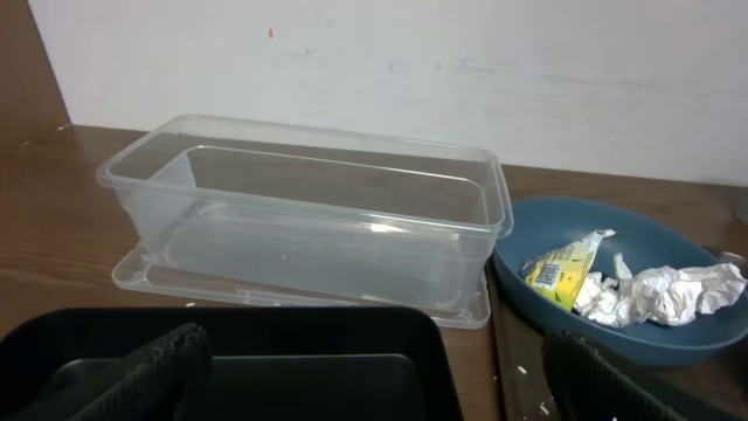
**Approach-axis distance from fingertips to the dark blue plate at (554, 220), please. (in mm) Roughly is fine. Don't use digits.**
Three hundred three millimetres.

**Which way should I jog the tool to line it up with the dark blue plate, left or right?**
Right.

